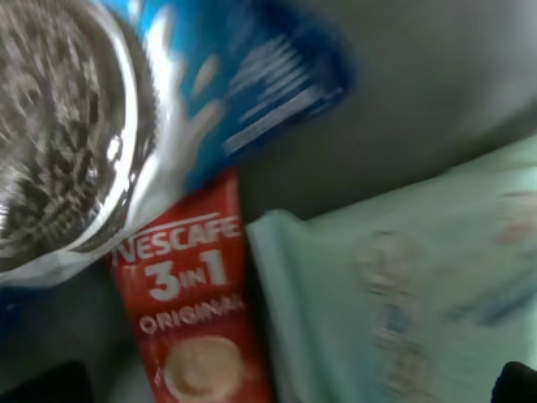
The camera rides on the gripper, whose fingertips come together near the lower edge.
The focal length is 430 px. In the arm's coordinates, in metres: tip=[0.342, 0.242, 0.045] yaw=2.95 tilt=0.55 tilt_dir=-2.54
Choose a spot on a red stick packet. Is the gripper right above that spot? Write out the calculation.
Red stick packet: pixel (177, 262)
Spot straight below the gripper: (270, 370)
Error right in the image ≈ -0.022 m
Error up in the image ≈ 0.027 m
Image right, in the arm's axes = (cos(yaw), sin(yaw)) = (cos(2.95), sin(2.95)) = (-0.982, 0.190)
Image up, in the arm's axes = (-sin(yaw), cos(yaw)) = (-0.190, -0.982)
Move = error right × image right + error up × image up = -0.022 × (-0.982, 0.190) + 0.027 × (-0.190, -0.982) = (0.016, -0.031) m
New position = tip + move = (0.342, 0.242) + (0.016, -0.031) = (0.358, 0.211) m
Distance to move = √(0.016² + (-0.031)²) = 0.035 m
Lined up (within 0.02 m)? 0.035 ≥ 0.02, so no
